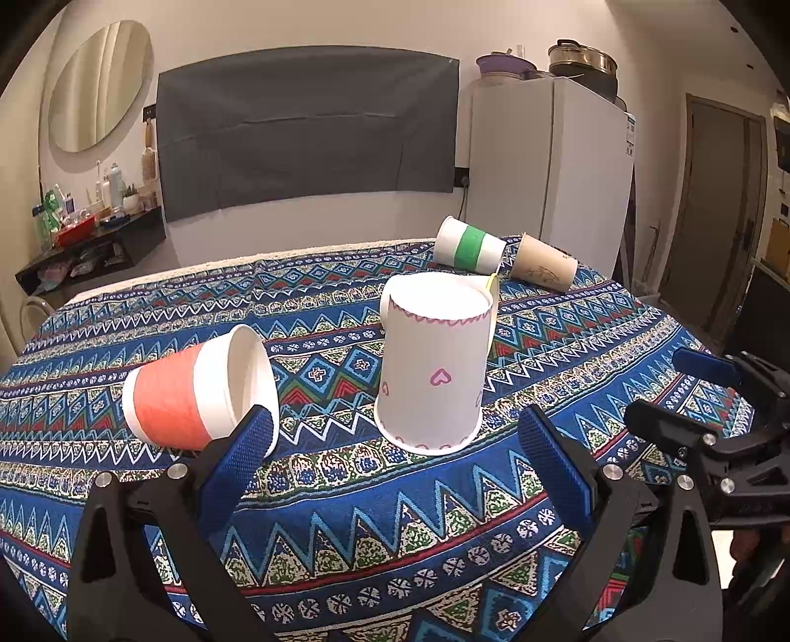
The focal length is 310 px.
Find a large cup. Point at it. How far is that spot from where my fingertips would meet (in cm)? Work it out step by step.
Where the fingertips would meet: pixel (393, 401), depth: about 13.1 cm
Large cup: pixel (426, 409), depth: about 15.7 cm
Forward = object depth - fingertip depth = 15.7 - 13.1 = 2.6 cm
Right of the fingertips: about 1.8 cm
Down from the fingertips: about 1.2 cm
Straight-line distance = sqrt(forward^2 + right^2 + down^2) = sqrt(2.6^2 + 1.8^2 + 1.2^2) = 3.4 cm
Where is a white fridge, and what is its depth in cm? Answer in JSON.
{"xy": [552, 148], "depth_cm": 70.9}
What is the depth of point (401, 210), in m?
1.156
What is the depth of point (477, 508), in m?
0.139
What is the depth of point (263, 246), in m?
1.056
